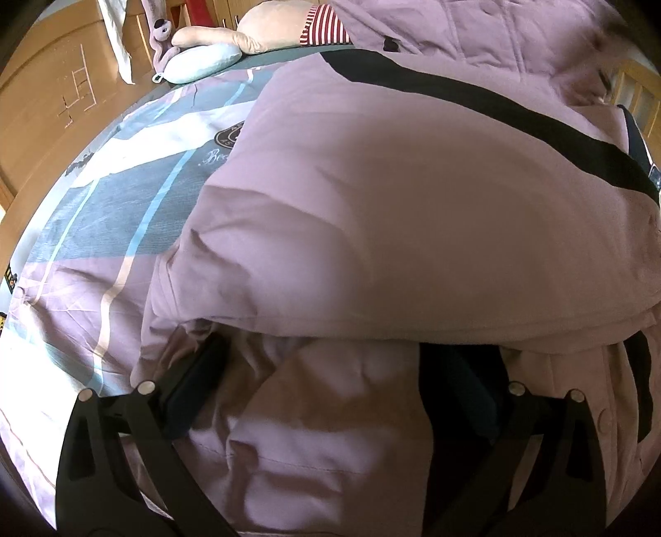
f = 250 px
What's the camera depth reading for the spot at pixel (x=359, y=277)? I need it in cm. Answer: 8.6
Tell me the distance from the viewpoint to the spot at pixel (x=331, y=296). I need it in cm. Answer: 8.7
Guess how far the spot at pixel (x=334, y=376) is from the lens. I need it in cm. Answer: 8.8
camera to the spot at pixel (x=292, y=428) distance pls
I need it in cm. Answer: 7.6
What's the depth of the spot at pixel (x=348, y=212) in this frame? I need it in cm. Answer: 9.2
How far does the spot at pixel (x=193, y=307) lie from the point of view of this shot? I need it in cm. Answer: 8.9
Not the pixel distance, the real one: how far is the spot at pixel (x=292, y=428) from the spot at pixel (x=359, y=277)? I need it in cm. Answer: 6.0
